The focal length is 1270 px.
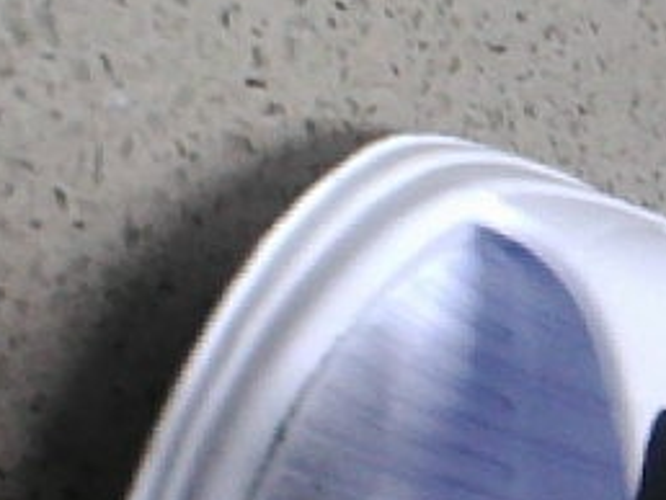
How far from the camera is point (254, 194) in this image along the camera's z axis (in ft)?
0.522

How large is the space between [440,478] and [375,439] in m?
0.010

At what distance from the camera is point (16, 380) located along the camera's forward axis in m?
0.136

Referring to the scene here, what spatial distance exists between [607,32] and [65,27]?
0.105 meters

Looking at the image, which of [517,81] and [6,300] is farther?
[517,81]

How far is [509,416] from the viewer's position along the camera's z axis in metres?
0.154

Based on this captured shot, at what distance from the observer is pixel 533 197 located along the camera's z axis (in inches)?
6.27

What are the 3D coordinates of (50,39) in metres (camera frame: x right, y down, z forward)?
(-0.032, -0.024, 0.141)

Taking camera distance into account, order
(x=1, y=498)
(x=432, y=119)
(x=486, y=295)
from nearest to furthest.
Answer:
1. (x=1, y=498)
2. (x=486, y=295)
3. (x=432, y=119)

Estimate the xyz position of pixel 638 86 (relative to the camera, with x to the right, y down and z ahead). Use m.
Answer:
(0.053, -0.028, 0.218)

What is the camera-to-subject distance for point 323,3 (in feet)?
0.555

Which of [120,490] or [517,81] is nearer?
[120,490]

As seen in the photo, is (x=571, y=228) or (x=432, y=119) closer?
(x=571, y=228)

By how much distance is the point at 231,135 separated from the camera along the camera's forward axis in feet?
0.516

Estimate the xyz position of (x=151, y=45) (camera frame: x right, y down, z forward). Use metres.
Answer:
(-0.022, -0.024, 0.150)

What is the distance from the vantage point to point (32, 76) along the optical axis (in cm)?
13.9

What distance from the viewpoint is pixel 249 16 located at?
0.526ft

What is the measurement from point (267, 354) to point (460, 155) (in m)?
0.050

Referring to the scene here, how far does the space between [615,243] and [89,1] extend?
7.0 centimetres

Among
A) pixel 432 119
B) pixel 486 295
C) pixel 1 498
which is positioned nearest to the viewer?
pixel 1 498

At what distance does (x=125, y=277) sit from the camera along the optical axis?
0.146m

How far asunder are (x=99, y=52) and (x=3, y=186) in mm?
20

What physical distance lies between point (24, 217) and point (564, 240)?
6.4cm
